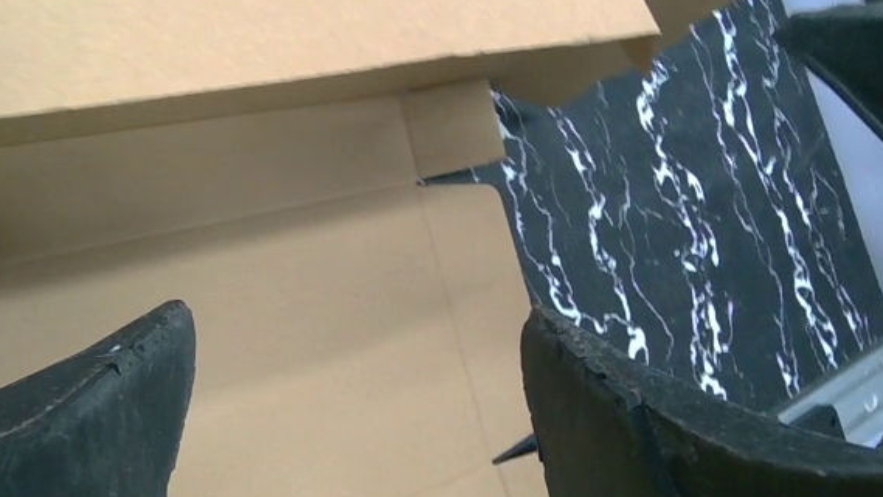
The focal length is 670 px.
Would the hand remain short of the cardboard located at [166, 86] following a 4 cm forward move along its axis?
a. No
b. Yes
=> b
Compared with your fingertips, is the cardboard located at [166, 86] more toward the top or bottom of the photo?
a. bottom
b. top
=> b
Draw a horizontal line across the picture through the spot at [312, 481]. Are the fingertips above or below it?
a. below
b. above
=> b
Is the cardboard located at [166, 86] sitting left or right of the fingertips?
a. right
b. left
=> b
